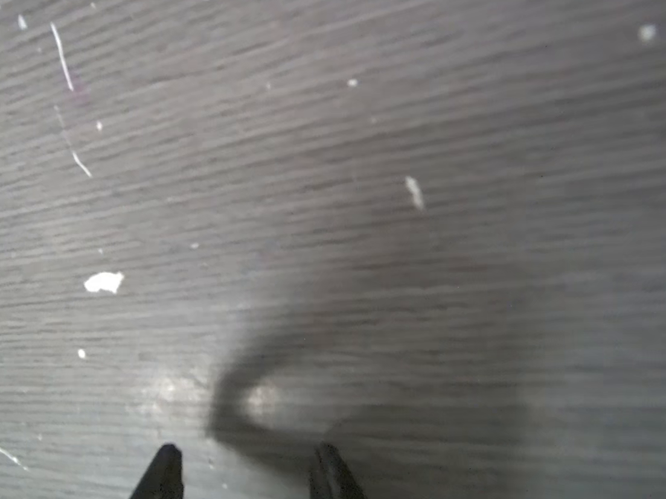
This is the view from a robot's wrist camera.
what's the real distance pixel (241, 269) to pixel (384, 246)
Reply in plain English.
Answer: About 3.3 centimetres, straight-line.
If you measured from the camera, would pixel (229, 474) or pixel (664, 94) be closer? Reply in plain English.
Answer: Closer: pixel (664, 94)
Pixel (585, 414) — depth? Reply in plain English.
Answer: The depth is 8.9 centimetres.
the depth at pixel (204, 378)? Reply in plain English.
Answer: 10.0 centimetres from the camera.
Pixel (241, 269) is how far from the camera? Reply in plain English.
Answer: It's roughly 9.4 centimetres from the lens.
